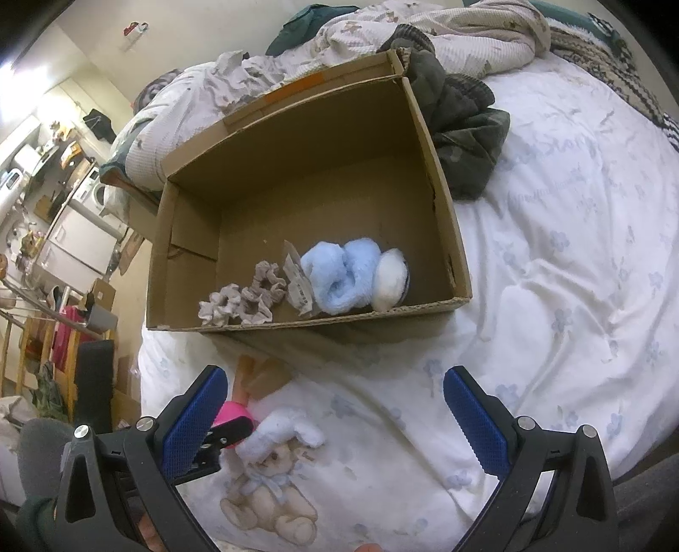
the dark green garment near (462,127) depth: 21.2cm
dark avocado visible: False
